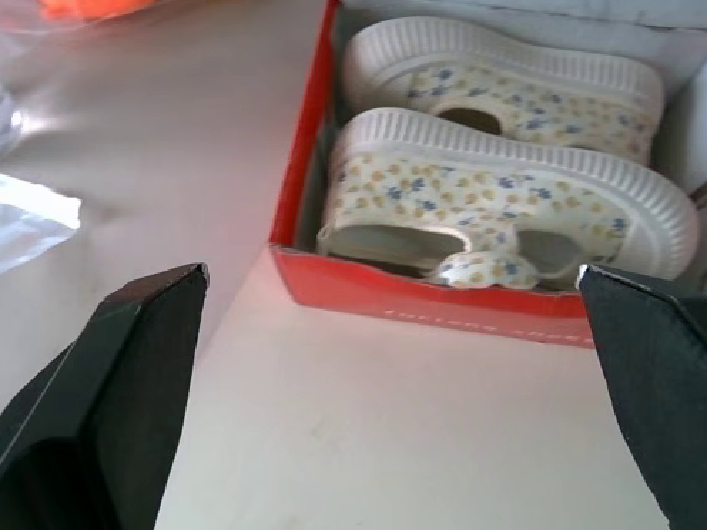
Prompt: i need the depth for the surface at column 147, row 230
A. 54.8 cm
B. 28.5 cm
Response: B

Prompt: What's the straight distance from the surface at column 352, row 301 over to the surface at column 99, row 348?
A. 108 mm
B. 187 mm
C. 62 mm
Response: B

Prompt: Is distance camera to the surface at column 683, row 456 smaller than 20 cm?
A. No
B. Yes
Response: B

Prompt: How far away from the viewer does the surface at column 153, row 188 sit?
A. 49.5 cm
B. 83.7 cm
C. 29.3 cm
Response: C

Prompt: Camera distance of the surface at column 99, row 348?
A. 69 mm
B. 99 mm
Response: A

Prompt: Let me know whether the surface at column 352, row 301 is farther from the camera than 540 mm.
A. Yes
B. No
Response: B

